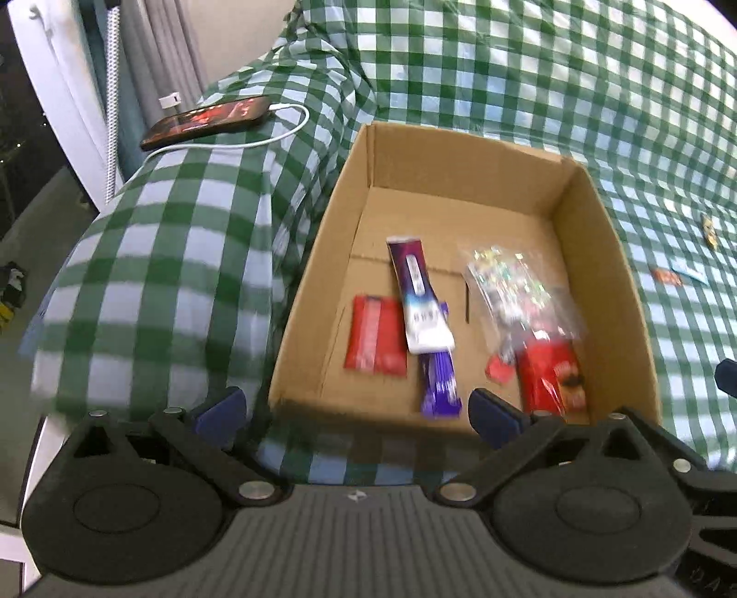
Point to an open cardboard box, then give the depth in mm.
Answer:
(594, 258), 306 mm

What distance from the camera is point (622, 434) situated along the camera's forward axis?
72mm

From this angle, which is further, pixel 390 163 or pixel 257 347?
pixel 390 163

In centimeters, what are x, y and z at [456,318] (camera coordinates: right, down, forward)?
(10.0, 1.2, 34.2)

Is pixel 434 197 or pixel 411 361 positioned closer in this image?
pixel 411 361

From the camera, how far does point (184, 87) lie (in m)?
0.68

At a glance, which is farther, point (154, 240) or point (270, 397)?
point (154, 240)

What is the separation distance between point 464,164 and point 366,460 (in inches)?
14.13

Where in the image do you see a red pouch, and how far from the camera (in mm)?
(550, 377), 284 mm

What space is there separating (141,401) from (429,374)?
22.7 centimetres

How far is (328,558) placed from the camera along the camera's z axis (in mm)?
42

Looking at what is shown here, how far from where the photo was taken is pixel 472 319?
342 mm

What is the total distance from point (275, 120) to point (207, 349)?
27.7 cm

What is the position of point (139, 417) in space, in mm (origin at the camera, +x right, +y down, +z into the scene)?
(-148, 75, 188)

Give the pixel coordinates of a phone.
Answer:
(207, 120)

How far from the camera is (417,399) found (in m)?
0.29

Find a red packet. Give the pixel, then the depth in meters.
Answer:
(375, 339), 0.317 meters

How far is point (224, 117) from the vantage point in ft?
1.07

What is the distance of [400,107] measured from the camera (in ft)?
1.88

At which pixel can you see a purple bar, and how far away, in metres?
[439,382], 0.276 metres

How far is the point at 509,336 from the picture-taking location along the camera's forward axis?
0.32m

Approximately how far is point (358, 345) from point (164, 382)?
0.17 m
